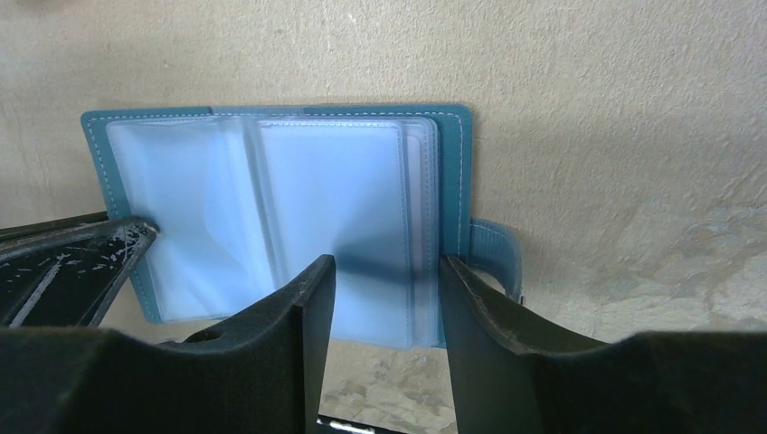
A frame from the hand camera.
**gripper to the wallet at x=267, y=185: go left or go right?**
left

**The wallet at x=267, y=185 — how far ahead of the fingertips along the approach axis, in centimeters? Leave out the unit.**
2.8

